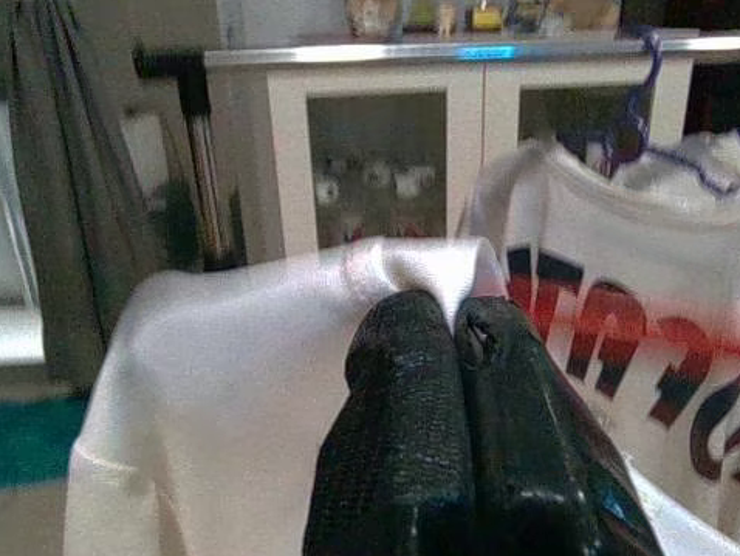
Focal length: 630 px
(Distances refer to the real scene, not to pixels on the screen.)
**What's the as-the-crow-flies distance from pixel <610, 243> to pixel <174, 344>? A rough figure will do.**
Straight line: 0.48 metres.

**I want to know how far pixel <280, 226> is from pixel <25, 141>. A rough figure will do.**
I'd say 0.52 metres.

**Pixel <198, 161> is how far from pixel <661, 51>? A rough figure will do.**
Somewhere around 0.40 metres.

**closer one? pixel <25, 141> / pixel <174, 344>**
Looks like pixel <174, 344>.

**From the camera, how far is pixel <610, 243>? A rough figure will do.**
0.53 metres from the camera.

